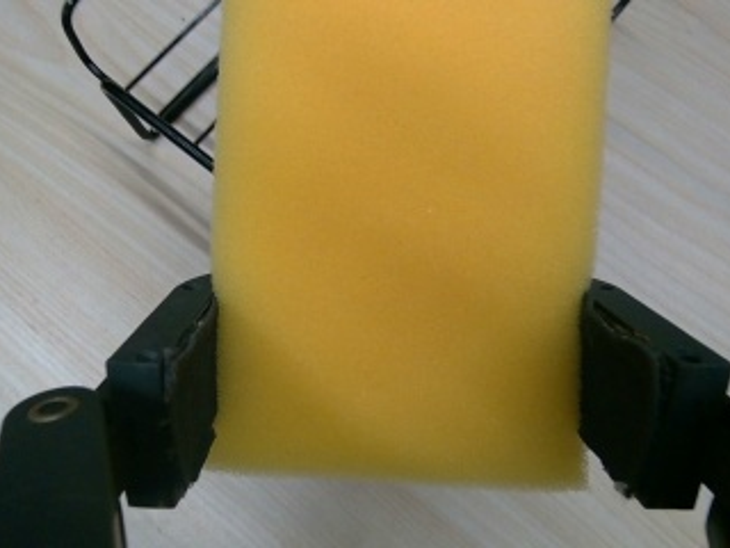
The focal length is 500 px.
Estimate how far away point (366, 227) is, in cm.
8.9
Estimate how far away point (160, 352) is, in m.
0.07
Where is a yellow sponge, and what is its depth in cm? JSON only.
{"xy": [411, 110], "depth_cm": 8.7}
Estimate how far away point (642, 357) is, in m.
0.07
